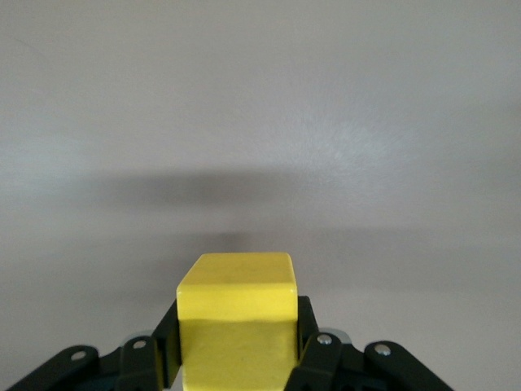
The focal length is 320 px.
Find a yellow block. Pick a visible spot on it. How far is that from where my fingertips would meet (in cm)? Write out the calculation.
Where the fingertips would meet: at (241, 311), depth ≈ 16.4 cm
Yellow block: at (238, 315), depth ≈ 13.2 cm
Forward = object depth − fingertip depth = 13.2 − 16.4 = -3.2 cm
Right of the fingertips ≈ 0.1 cm
Down from the fingertips ≈ -1.0 cm
Straight-line distance = √(forward² + right² + down²) = √((-3.2)² + 0.1² + (-1.0)²) = 3.4 cm
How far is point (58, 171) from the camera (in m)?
0.261
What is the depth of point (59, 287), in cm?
27.0
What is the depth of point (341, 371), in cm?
10.3
